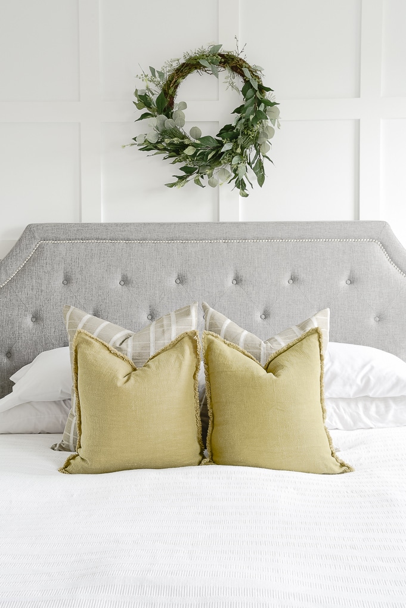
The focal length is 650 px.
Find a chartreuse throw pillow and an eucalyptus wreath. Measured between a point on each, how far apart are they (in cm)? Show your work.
Chartreuse throw pillow: at (269, 406), depth ≈ 209.4 cm
Eucalyptus wreath: at (208, 148), depth ≈ 291.9 cm
Difference in the image plane ≈ 104.3 cm
Depth difference = 291.9 - 209.4 = 82.5 cm
Distance = sqrt(difference in the image plane^2 + depth difference^2) = sqrt(104.3^2 + 82.5^2) = 133.0 cm
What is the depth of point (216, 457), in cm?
214.2
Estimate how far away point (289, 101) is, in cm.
298.1
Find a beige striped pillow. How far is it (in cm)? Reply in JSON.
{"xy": [123, 345], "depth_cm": 231.2}
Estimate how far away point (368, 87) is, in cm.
298.2
